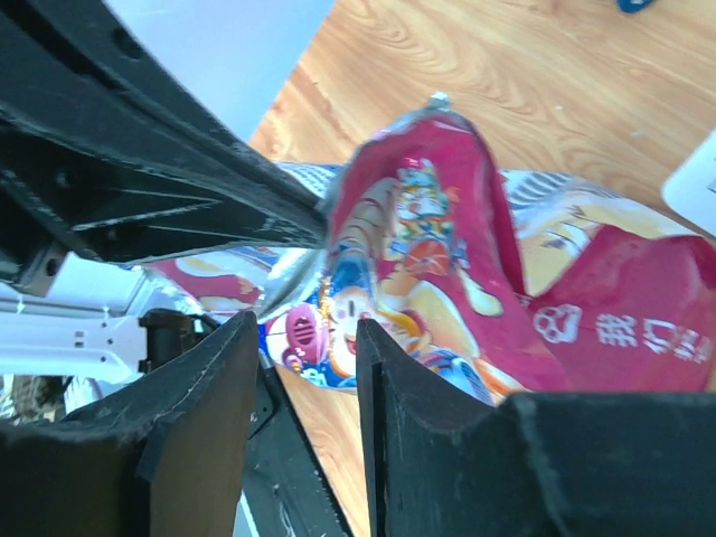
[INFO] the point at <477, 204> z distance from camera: 5.7 inches
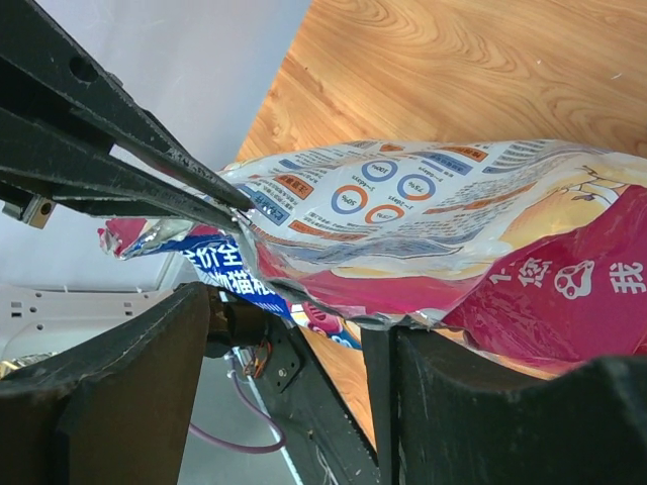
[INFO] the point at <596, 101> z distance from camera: 13.8 inches
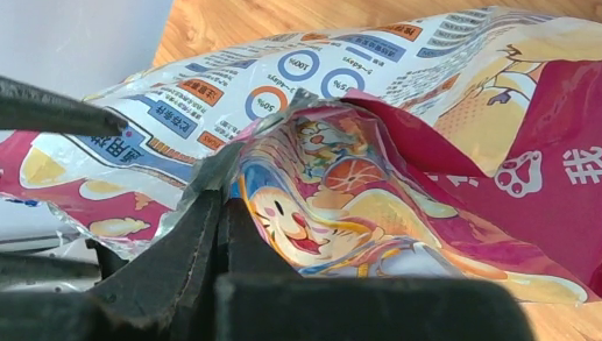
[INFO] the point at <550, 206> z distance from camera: 8.3 inches
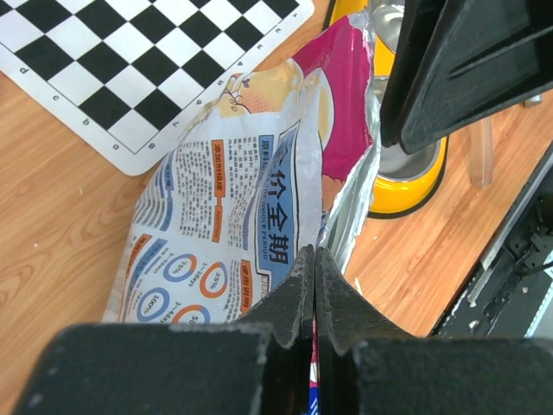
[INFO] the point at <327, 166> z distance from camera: 6.4 inches
